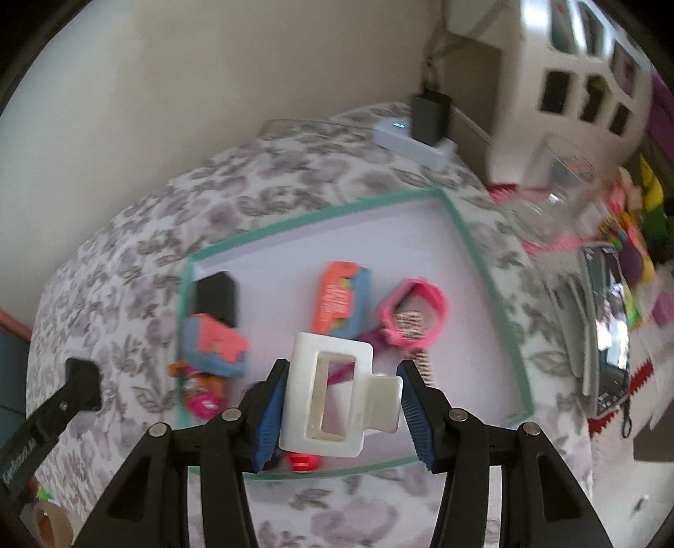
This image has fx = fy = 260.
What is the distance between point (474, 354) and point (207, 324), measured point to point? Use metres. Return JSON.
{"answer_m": 0.214}
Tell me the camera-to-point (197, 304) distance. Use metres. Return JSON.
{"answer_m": 0.229}
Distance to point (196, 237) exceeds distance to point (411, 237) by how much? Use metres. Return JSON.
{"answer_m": 0.061}
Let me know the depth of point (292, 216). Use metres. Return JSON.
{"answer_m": 0.296}
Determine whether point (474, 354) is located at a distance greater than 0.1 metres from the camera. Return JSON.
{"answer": true}
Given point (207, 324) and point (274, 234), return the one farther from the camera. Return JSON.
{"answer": "point (274, 234)"}
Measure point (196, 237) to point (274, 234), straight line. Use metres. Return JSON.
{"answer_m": 0.141}
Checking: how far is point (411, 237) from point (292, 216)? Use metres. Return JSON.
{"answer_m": 0.141}
